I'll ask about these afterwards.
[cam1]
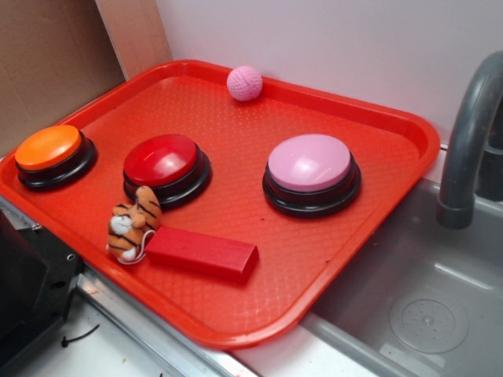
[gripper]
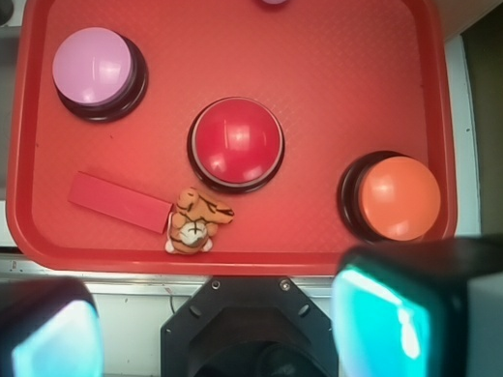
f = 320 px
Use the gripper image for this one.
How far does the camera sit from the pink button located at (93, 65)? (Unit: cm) Close to 25.3 cm.
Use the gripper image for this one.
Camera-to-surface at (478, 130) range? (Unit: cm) Somewhere near 32.2 cm.
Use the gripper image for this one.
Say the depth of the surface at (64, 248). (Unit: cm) I'd estimate 27.2 cm.
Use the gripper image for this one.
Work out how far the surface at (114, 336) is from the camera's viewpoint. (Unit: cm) Roughly 27.6 cm.
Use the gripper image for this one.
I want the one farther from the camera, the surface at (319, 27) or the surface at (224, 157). I'd go with the surface at (319, 27).
